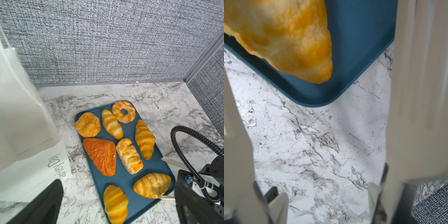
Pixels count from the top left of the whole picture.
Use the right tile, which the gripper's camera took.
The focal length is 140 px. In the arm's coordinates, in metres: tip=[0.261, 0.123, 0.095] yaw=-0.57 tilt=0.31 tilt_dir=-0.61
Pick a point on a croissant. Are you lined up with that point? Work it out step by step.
Croissant: pixel (282, 29)
Spot straight below the gripper: (306, 126)
Gap right in the image ≈ -0.015 m
Gap up in the image ≈ 0.092 m
Image right, in the arm's axes = (cos(yaw), sin(yaw)) = (cos(-0.57), sin(-0.57)) = (0.842, -0.540)
Image up, in the arm's axes = (-sin(yaw), cos(yaw)) = (0.540, 0.842)
Move = gap right × image right + gap up × image up = -0.015 × (0.842, -0.540) + 0.092 × (0.540, 0.842) = (0.037, 0.086) m
Goal = tip + move = (0.261, 0.123) + (0.037, 0.086) = (0.298, 0.209) m
Length of the move = √(0.037² + 0.086²) = 0.094 m
Lined up (within 0.02 m)? 0.094 ≥ 0.02, so no
